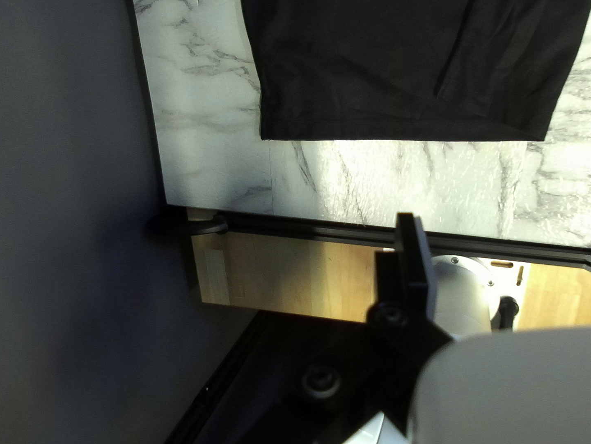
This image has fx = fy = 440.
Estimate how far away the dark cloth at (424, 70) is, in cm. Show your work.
Actual size ≈ 34.2 cm
Opposite edges: (257, 70), (569, 70)
Apparent size = 569 - 257 = 312 px
Distance = focal length · actual size / apparent size = 440 · 34.2 / 312 = 48.2 cm
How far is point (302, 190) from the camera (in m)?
0.578
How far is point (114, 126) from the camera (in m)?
0.532
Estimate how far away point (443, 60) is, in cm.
47.0
